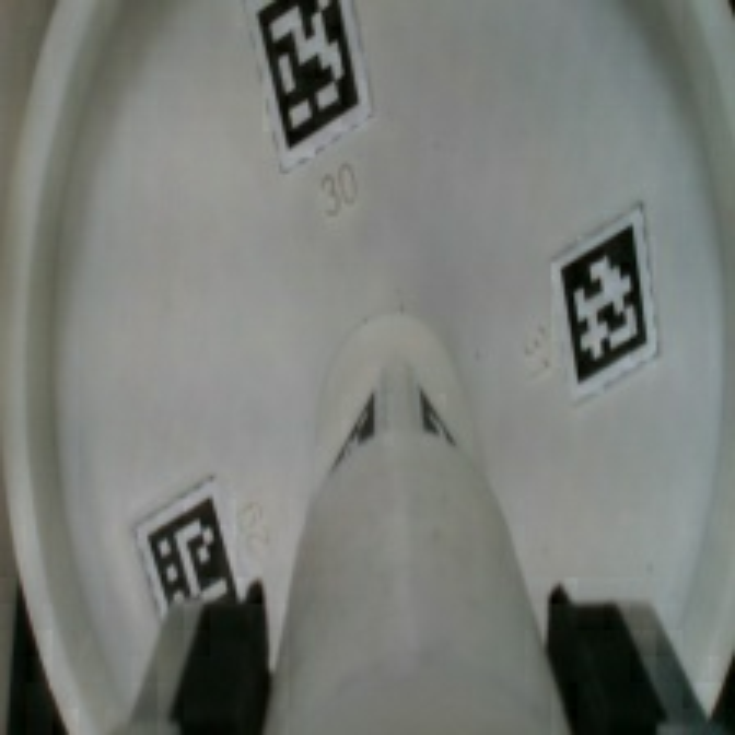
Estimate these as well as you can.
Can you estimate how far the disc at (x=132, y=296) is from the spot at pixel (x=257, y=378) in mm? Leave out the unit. 36
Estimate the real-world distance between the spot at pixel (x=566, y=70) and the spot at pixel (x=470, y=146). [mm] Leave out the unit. 28
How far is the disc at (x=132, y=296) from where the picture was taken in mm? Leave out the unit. 145
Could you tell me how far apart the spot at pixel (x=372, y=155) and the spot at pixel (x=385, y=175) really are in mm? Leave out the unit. 5
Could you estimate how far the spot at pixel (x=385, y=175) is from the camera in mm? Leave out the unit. 143
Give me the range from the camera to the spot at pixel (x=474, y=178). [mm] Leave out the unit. 145
